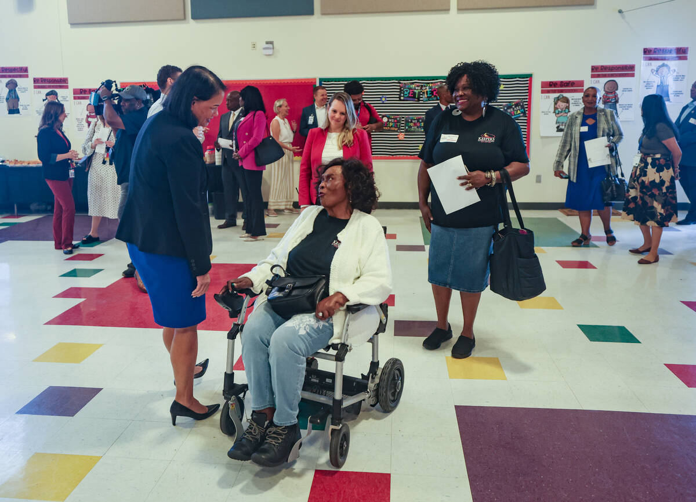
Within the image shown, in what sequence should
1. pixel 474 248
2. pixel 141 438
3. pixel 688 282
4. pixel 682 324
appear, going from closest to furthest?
pixel 141 438, pixel 474 248, pixel 682 324, pixel 688 282

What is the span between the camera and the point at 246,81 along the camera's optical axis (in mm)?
8242

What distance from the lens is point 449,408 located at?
2.63 metres

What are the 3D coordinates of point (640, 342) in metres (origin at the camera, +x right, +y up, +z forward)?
(1.72, -0.54, 3.39)

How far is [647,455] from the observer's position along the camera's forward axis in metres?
2.24

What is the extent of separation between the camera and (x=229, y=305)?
7.61 feet

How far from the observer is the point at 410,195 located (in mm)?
8398

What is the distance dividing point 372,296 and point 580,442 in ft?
3.41

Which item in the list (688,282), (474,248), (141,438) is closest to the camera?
(141,438)

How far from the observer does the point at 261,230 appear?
6.33m

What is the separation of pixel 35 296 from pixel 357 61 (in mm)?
5386

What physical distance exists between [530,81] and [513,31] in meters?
0.71

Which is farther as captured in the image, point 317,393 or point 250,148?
point 250,148

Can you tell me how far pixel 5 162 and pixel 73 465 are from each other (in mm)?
7421

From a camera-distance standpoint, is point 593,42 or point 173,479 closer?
point 173,479

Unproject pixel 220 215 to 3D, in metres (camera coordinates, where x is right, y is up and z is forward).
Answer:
(-1.74, 0.48, 7.84)

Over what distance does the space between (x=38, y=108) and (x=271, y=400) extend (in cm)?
825

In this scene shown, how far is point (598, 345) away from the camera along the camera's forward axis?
3.34 m

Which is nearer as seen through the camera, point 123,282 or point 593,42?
point 123,282

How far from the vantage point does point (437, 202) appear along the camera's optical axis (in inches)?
123

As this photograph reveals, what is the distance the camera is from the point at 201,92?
2225 millimetres

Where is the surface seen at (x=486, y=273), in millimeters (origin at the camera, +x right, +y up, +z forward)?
(753, -119, 3123)

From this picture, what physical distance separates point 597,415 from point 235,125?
16.7ft
